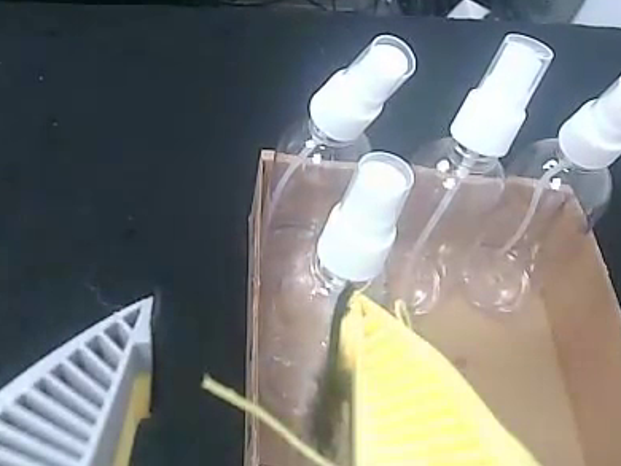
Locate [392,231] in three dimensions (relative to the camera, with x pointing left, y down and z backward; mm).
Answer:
(-26, -1, -233)

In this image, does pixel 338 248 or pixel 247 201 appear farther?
pixel 247 201

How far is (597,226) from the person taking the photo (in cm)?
40.6

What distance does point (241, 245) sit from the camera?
363 mm

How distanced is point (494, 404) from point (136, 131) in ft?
0.744

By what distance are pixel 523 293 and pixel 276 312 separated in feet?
0.403

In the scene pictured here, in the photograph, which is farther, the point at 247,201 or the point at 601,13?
the point at 601,13

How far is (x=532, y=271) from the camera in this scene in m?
0.374

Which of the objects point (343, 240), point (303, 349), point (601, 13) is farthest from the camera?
point (601, 13)

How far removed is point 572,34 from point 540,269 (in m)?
0.202

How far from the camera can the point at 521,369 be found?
34.9 cm

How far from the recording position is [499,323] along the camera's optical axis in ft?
1.180

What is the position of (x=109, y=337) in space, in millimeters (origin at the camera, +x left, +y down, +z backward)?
(31, 16, -111)

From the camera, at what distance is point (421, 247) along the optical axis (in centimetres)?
36.8

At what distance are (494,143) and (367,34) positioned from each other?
19.6cm

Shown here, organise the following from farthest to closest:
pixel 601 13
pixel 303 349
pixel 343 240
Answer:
pixel 601 13 → pixel 303 349 → pixel 343 240

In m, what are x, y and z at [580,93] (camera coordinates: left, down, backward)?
(-0.165, -0.087, -0.464)

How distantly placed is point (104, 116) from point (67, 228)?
0.076m

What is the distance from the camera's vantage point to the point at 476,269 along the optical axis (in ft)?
1.217

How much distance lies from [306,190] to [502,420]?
0.131 meters

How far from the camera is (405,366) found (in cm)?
11.0

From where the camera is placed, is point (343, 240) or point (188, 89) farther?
point (188, 89)

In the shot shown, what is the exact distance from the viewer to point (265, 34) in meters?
0.453
